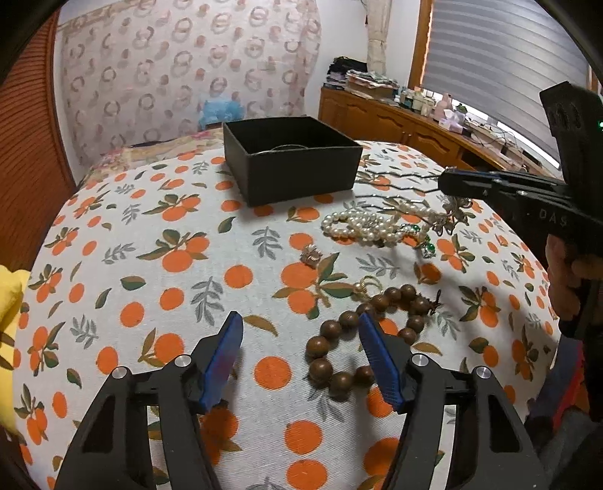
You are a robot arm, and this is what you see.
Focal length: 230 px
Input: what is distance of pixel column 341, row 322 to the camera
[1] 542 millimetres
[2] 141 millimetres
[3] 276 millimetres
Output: [2]
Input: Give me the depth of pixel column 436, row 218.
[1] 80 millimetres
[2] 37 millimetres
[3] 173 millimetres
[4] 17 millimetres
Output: [3]
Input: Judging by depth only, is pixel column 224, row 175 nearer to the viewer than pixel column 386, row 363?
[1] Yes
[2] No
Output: [2]
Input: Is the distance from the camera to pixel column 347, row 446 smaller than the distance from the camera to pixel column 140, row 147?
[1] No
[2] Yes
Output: [2]
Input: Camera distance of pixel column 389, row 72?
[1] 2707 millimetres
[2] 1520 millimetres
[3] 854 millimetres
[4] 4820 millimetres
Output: [2]
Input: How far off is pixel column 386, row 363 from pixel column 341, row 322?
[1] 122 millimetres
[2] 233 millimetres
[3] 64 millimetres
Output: [3]
